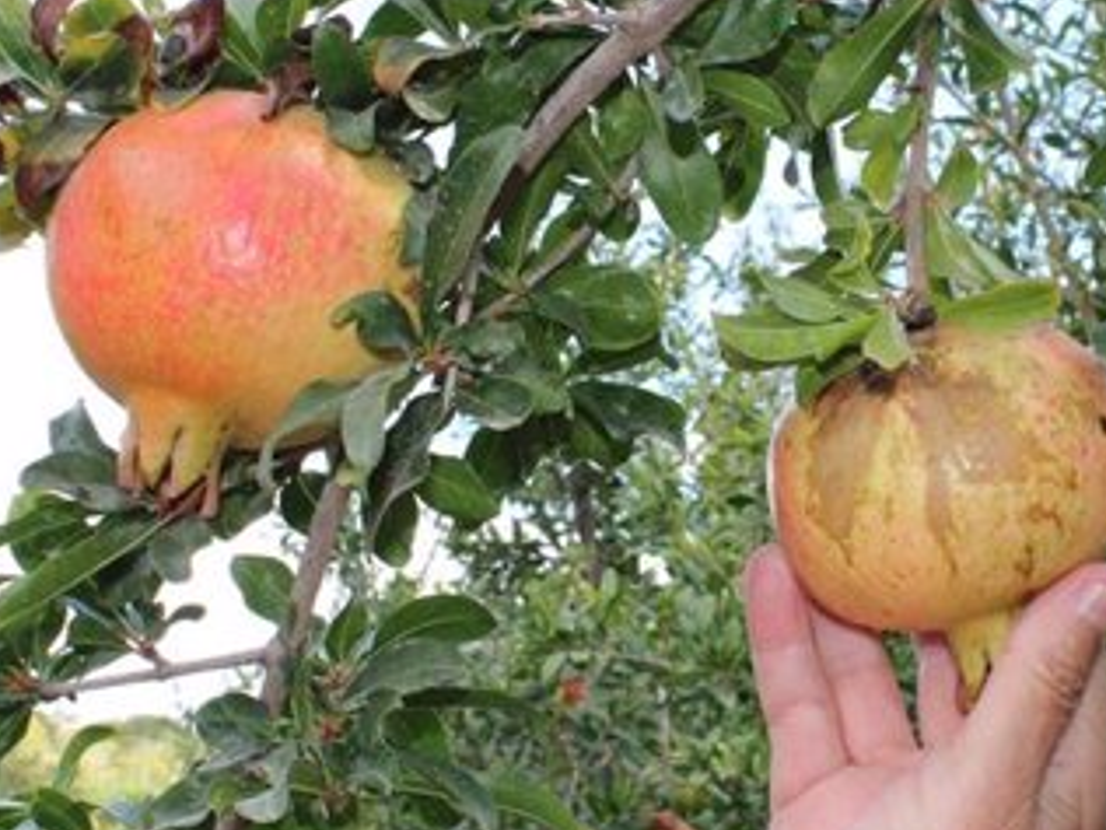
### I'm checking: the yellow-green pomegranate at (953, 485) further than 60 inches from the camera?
No.

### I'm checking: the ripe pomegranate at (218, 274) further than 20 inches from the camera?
Yes.

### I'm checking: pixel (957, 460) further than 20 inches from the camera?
Yes.

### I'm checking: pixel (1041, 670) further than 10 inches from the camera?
Yes.

